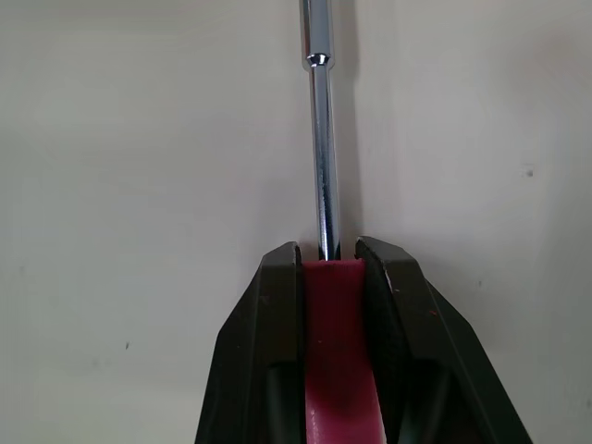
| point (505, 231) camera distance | 3.6 in |
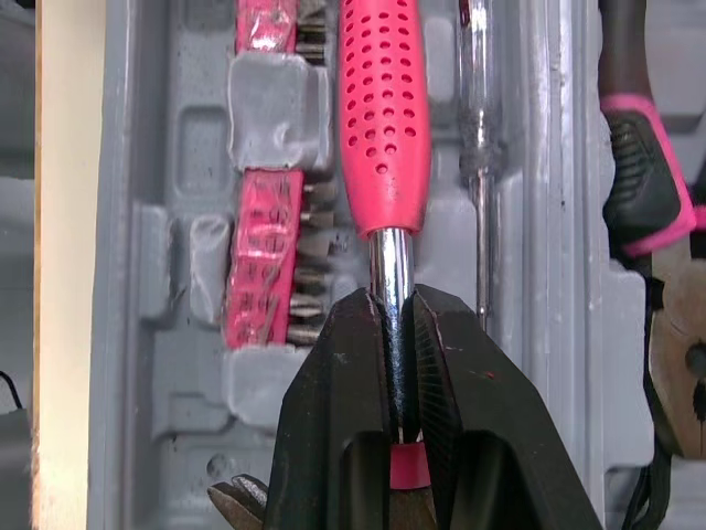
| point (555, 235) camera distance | 4.3 in |
